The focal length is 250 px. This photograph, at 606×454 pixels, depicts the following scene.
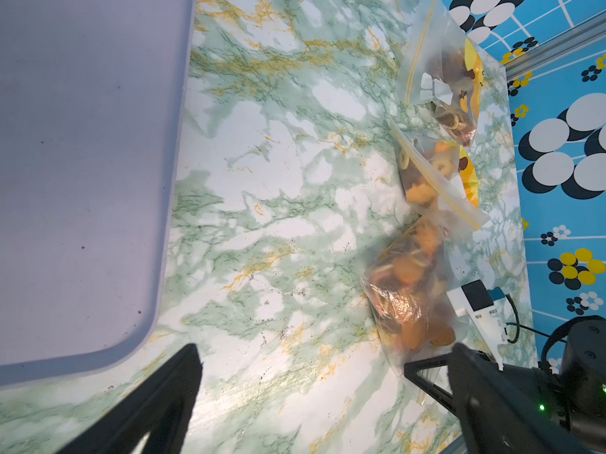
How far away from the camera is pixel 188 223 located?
228 mm

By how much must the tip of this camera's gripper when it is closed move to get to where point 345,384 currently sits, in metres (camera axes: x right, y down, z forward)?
(0.044, 0.124, 0.203)

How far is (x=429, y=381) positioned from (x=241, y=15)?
466 mm

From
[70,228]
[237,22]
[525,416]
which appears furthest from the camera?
[237,22]

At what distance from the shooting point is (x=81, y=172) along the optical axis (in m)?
0.195

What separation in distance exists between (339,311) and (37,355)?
9.80 inches

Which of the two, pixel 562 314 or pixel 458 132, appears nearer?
pixel 458 132

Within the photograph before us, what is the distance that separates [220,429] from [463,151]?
0.440 meters

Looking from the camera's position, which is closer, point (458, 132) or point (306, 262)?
point (306, 262)

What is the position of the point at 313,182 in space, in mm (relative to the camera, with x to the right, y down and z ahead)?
(14, -50, 297)

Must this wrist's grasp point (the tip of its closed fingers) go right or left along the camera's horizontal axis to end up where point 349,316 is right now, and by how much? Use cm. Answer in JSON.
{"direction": "right", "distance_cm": 5.2}

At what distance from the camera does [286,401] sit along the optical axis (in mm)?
264

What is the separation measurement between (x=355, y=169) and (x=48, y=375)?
0.321 m

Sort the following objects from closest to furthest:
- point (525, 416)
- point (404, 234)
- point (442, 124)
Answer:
point (525, 416)
point (404, 234)
point (442, 124)

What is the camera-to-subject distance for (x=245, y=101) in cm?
26.1

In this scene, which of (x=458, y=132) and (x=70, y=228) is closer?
(x=70, y=228)

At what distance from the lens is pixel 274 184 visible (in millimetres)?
271

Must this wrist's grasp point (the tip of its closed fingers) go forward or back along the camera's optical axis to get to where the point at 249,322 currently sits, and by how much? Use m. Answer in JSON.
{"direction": "forward", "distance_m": 0.153}

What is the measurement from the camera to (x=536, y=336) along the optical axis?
0.595m

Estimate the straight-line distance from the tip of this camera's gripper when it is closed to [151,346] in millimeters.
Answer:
174

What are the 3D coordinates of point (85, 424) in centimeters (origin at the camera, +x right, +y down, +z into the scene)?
(-14.9, 12.7, 19.3)

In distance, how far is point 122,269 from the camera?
0.671 feet

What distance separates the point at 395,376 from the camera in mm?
341

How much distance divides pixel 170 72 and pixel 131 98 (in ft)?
0.133

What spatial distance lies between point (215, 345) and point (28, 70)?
0.777ft

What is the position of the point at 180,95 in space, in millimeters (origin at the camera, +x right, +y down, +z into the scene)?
(-107, -109, 225)

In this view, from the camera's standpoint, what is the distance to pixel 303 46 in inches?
11.92
